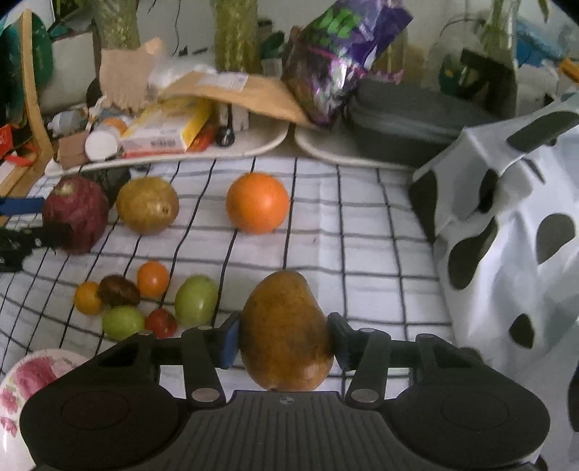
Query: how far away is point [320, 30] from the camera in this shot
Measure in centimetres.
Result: 23.8 centimetres.
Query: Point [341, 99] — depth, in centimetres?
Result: 28.3 centimetres.
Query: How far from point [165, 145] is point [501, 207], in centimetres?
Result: 36.7 centimetres.
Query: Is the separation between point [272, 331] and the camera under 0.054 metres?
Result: No.
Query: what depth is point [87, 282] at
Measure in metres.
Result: 0.179 metres.
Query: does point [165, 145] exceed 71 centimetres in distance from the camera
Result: No.
